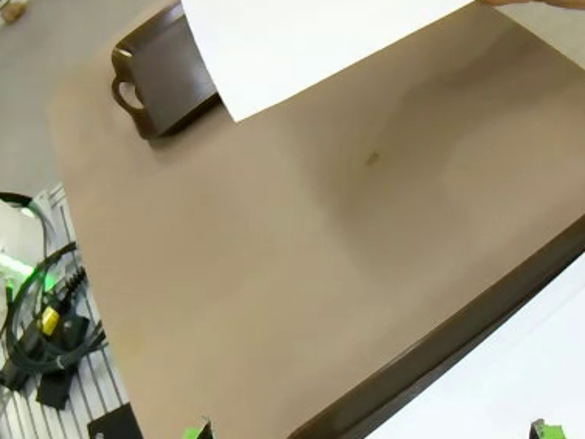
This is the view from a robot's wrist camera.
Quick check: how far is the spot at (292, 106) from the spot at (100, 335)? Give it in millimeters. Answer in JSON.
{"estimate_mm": 435}
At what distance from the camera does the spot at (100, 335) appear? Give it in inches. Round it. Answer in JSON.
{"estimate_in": 31}
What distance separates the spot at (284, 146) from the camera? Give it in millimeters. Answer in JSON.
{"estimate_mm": 640}
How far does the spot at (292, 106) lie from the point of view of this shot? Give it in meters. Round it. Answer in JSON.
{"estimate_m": 0.67}
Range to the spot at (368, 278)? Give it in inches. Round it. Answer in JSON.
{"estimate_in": 20}
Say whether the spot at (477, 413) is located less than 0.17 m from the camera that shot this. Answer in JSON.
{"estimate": false}
